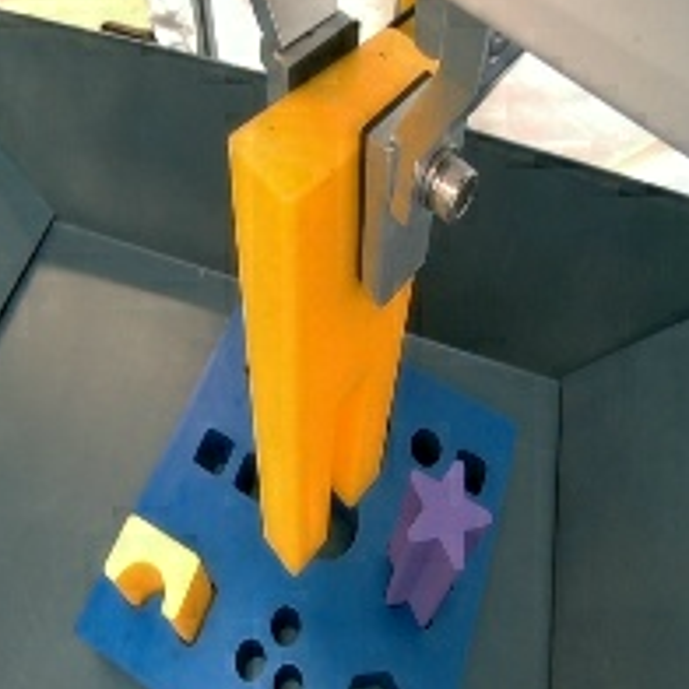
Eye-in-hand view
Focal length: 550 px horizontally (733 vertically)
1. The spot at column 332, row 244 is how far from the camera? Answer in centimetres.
13.3 cm
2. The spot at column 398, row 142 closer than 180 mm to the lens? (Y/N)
Y
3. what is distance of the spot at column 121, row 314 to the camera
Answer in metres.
0.491 m
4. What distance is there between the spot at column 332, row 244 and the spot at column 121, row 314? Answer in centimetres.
41.0 cm
